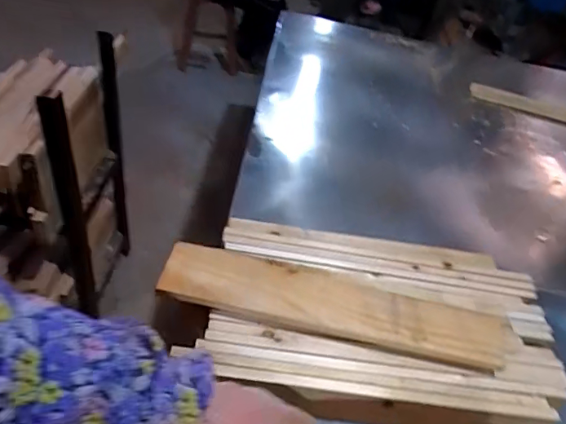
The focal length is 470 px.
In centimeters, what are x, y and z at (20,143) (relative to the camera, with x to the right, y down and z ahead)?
(-58.5, -15.4, 104.1)

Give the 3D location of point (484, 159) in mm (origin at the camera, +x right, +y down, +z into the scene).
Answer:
(750, -195, 1735)

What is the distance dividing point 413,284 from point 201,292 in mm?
309

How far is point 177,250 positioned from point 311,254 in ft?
0.667

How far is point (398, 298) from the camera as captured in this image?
2.120 ft

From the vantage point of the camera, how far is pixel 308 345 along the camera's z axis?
600 mm

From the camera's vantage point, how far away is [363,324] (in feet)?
1.994

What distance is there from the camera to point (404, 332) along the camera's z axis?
1.994 feet

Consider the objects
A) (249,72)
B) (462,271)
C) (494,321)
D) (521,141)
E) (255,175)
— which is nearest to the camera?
(494,321)

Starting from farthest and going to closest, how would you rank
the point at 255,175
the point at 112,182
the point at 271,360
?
1. the point at 112,182
2. the point at 255,175
3. the point at 271,360

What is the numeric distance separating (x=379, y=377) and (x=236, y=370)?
0.585 feet

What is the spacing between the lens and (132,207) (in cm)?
167.2

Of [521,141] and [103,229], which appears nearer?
[103,229]

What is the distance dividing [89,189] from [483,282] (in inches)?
37.41

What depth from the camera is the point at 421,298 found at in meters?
0.662

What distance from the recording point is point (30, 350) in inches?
13.53

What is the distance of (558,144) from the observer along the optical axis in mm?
1659

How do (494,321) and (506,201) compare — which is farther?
(506,201)

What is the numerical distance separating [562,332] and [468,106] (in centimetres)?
111.6

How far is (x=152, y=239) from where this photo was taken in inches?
69.24

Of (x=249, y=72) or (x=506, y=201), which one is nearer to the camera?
(x=506, y=201)

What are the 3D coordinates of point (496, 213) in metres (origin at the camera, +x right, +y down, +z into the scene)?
(0.824, 0.005, 1.805)

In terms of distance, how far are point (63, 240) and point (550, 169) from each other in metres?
1.576
